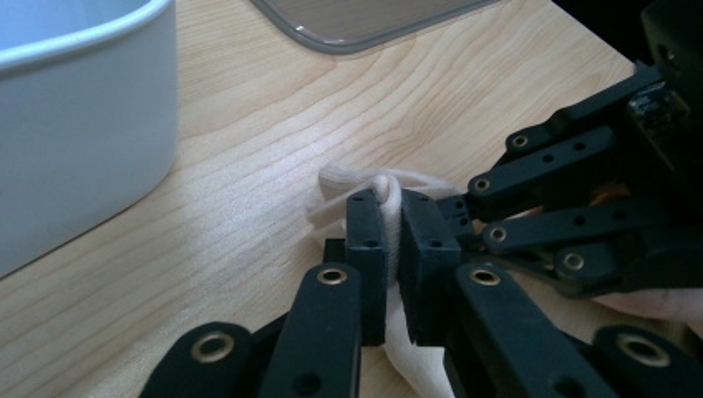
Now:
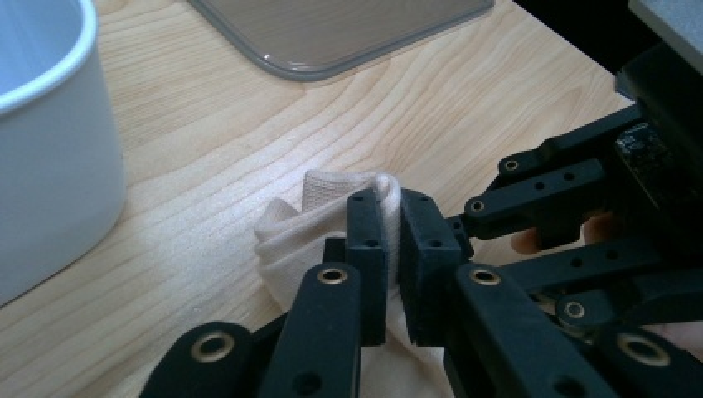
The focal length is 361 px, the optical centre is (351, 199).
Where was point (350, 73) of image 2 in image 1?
[378, 49]
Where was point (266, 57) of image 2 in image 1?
[299, 29]
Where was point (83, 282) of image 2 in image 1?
[140, 225]
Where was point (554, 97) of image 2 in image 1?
[574, 81]
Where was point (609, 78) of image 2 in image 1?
[628, 66]
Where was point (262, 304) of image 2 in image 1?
[302, 254]
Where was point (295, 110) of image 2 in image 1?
[327, 80]
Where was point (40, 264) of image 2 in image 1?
[107, 202]
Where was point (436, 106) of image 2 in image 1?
[460, 84]
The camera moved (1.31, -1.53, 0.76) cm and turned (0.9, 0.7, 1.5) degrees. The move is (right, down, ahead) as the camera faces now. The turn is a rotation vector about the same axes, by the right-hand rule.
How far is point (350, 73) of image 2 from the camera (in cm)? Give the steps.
Same point in image 1: (378, 49)
Lens distortion: small
Without the rotation = (378, 49) rotated by (-0.9, -0.7, -1.5) degrees = (370, 55)
Parallax in x = 370 - 350 = 20 px
Pixels from centre = 370 - 351 = 19 px
Depth = (focal length * move right - pixels from centre * move ahead) / parallax = (361 * 1.31 - 19 * 0.76) / 20 = (472.91 - 14.44) / 20 = 458.47 / 20 = 22.9 cm
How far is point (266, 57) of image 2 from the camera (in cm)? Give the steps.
Same point in image 1: (299, 29)
Lens distortion: small
Without the rotation = (299, 29) rotated by (-0.9, -0.7, -1.5) degrees = (291, 37)
Parallax in x = 291 - 266 = 25 px
Pixels from centre = 291 - 351 = -60 px
Depth = (focal length * move right - pixels from centre * move ahead) / parallax = (361 * 1.31 - (-60) * 0.76) / 25 = (472.91 - (-45.6)) / 25 = 518.51 / 25 = 20.7 cm
